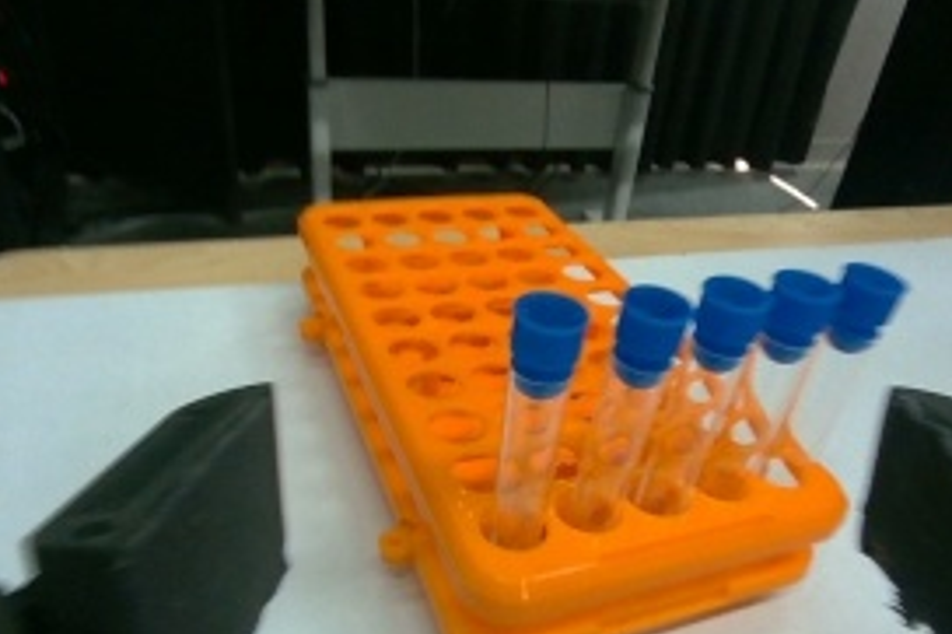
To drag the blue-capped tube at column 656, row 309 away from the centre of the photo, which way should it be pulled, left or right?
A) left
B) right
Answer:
B) right
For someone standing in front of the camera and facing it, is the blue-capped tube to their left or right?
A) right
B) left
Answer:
B) left
